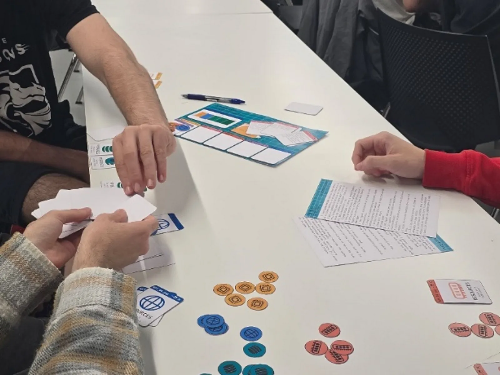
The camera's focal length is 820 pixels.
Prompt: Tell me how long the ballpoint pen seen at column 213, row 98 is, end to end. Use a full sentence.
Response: The length of the ballpoint pen seen at column 213, row 98 is about 0.13 m.

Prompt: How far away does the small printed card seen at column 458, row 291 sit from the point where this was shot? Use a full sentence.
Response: In camera coordinates, the small printed card seen at column 458, row 291 has a depth of 1.15 m.

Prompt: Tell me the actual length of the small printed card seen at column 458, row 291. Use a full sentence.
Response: In real life, the small printed card seen at column 458, row 291 is about 0.08 m long.

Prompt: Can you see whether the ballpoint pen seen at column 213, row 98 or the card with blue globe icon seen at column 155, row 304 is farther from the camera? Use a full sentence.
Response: Depth comparison of the ballpoint pen seen at column 213, row 98 and the card with blue globe icon seen at column 155, row 304: the farther is the ballpoint pen.

